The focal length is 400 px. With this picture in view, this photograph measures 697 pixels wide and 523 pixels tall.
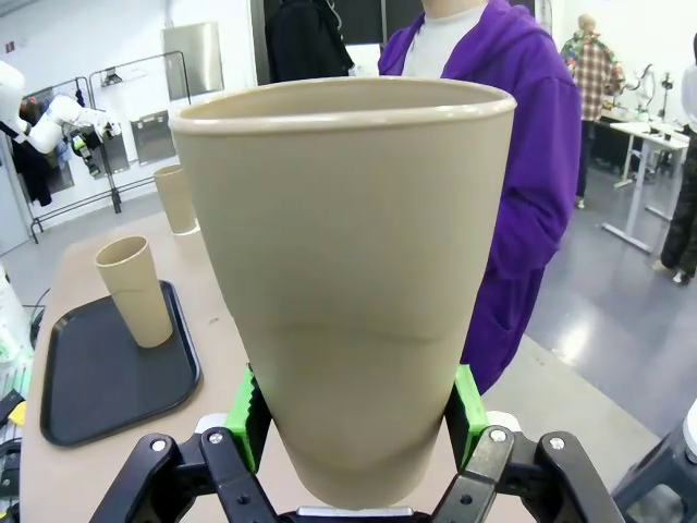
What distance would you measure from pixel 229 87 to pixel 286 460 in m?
4.225

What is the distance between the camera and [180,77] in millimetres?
3440

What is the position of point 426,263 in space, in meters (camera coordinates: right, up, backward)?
(0.013, 0.001, -0.069)

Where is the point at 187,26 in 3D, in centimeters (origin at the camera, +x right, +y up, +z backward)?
(-170.5, 249.9, -324.6)

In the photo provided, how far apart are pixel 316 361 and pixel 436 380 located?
3.3 centimetres

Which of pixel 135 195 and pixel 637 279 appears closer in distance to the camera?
pixel 637 279

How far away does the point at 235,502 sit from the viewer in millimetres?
73

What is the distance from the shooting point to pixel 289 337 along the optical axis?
0.079 m

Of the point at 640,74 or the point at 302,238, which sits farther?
the point at 640,74

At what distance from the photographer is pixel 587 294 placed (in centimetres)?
216.8

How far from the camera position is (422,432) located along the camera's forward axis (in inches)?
4.28

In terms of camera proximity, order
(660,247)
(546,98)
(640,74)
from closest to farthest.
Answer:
1. (546,98)
2. (660,247)
3. (640,74)

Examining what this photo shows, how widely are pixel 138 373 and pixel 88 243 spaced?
0.624m

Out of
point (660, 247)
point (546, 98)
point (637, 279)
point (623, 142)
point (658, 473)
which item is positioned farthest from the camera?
point (623, 142)

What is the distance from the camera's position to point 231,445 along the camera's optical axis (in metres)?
0.090

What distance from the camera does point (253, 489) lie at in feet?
0.250

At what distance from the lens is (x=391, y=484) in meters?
0.123

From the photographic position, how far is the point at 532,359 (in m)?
1.764

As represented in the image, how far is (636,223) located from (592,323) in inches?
66.92

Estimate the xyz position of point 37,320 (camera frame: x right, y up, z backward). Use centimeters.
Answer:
(-81.2, -12.7, -77.5)

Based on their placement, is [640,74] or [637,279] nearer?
[637,279]

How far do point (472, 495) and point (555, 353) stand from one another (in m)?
2.010
